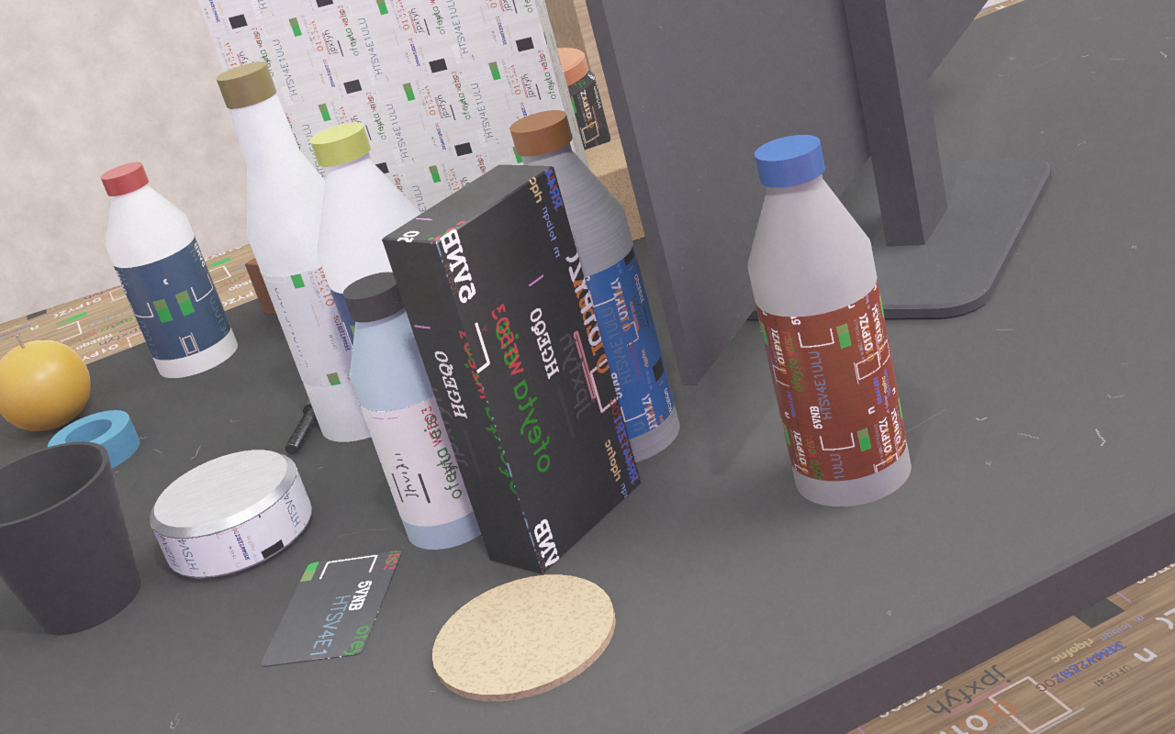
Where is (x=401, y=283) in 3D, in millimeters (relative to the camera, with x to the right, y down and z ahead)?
(-86, -39, 696)

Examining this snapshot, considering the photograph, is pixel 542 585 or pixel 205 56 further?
pixel 205 56

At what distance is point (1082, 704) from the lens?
1438mm

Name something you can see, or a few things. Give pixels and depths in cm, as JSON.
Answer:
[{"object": "box", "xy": [515, 362], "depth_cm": 71.3}, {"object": "cup", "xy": [66, 540], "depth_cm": 77.8}]

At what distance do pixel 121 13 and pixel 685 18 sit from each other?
8.572ft

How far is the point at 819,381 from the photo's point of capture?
2.299 feet

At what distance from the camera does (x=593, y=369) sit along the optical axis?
0.758 m

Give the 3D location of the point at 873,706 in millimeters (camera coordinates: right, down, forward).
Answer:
(121, 144, 634)

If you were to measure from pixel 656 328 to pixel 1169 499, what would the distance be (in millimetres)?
370

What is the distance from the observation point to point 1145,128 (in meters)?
1.050

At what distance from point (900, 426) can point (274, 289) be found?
381 mm

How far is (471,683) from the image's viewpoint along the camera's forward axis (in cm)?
67.5

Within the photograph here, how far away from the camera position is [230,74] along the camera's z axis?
0.852 metres

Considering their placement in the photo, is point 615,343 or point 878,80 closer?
point 615,343

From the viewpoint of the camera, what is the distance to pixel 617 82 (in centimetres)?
66.1

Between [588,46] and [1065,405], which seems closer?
[1065,405]

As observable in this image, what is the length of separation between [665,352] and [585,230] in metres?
0.183

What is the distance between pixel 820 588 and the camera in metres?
0.679
